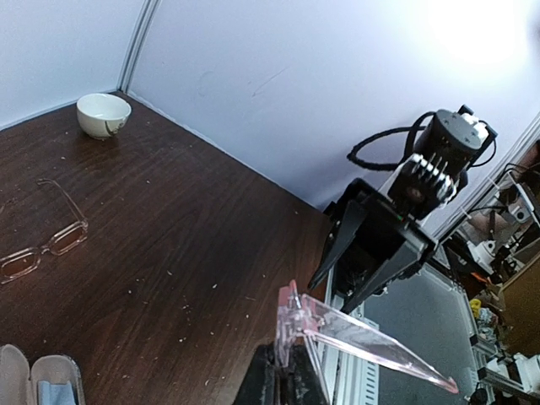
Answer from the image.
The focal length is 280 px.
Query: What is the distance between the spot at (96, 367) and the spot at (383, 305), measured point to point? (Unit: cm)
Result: Around 53.4 cm.
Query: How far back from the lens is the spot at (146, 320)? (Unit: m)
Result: Around 0.308 m.
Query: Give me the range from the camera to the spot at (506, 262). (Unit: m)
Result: Around 2.703 m.
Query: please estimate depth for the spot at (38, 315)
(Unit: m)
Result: Around 0.230 m.
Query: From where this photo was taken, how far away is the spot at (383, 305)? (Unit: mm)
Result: Around 558 mm.
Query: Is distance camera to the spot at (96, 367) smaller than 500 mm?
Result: Yes.
